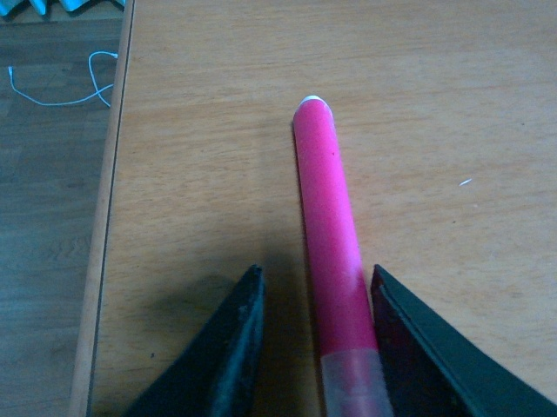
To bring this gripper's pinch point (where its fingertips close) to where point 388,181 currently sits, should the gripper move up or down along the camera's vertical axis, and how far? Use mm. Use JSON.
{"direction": "up", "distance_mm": 30}

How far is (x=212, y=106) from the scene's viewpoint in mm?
142

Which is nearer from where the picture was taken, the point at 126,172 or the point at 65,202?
the point at 126,172

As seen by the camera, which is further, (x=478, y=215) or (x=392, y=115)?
(x=392, y=115)

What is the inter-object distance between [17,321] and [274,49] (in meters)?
0.660

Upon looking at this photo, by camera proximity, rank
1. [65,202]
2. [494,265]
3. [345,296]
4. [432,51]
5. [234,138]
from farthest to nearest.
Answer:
[65,202], [432,51], [234,138], [494,265], [345,296]

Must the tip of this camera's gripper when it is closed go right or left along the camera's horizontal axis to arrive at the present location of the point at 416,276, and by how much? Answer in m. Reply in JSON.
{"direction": "right", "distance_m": 0.031}

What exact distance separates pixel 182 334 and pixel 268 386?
0.027 meters

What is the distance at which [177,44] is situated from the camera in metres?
0.164

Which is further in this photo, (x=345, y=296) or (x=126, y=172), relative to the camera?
(x=126, y=172)

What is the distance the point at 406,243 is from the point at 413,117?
0.200 ft

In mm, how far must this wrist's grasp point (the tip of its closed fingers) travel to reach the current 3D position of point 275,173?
42

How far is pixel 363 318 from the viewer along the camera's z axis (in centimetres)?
8.4

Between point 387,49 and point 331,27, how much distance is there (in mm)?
32

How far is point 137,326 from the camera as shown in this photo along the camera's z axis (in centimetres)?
9.5

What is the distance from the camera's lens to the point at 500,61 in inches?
6.63

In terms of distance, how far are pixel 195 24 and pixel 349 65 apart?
0.080m

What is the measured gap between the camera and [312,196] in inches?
4.08

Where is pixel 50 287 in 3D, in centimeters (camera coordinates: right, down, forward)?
(-41.0, 13.2, 61.8)

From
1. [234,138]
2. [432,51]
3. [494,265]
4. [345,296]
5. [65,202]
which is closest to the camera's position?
[345,296]

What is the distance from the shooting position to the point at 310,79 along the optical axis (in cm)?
15.3

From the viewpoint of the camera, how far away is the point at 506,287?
104 millimetres

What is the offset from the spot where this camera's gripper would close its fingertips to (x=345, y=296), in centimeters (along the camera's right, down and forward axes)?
(0.6, 0.2, -1.5)

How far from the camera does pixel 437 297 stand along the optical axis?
0.101 m

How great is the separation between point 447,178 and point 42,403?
64.8 centimetres

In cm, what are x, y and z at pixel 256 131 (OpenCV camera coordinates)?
(-0.8, -3.2, 13.5)

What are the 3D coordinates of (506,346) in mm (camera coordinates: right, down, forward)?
(63, 36, 94)
